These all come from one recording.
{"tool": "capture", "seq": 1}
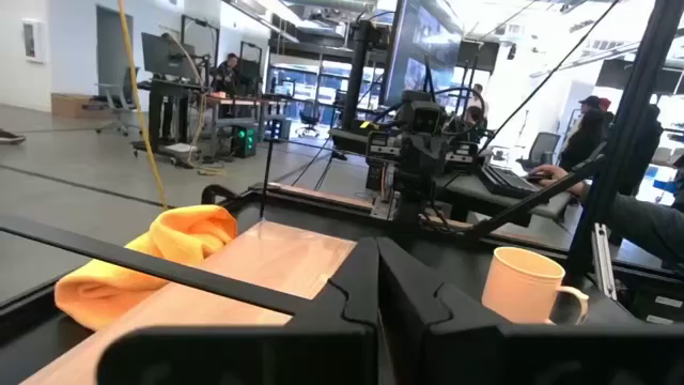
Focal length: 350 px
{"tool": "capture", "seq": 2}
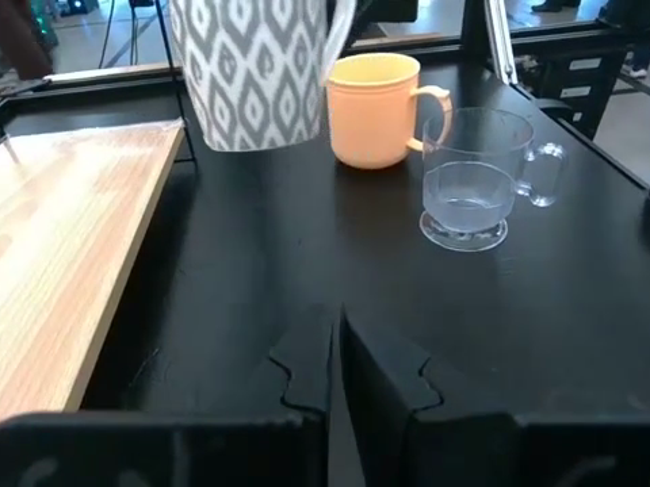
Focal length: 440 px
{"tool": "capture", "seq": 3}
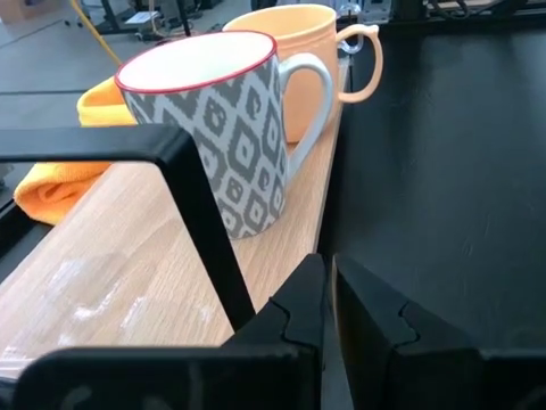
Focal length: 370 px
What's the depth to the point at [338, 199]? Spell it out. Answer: One foot
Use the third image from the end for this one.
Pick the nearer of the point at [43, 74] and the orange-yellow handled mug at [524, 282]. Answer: The orange-yellow handled mug at [524, 282]
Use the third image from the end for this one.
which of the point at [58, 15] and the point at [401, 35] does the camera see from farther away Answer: The point at [58, 15]
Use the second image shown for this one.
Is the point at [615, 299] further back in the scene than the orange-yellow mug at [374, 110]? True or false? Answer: False
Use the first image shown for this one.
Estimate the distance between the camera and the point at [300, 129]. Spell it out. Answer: Sixteen feet
